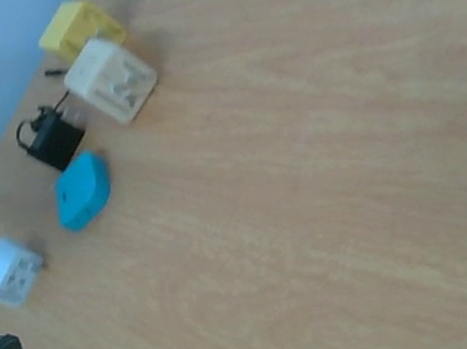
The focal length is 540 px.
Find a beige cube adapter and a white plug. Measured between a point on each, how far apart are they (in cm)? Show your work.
Beige cube adapter: pixel (104, 75), depth ≈ 47.2 cm
White plug: pixel (7, 274), depth ≈ 47.7 cm
Offset across the image ≈ 19.7 cm
Depth offset = 47.7 - 47.2 = 0.5 cm
Distance = √(offset across the image² + depth offset²) = √(19.7² + 0.5²) = 19.7 cm
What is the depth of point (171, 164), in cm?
43.9
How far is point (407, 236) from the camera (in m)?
0.28
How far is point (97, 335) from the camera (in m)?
0.40
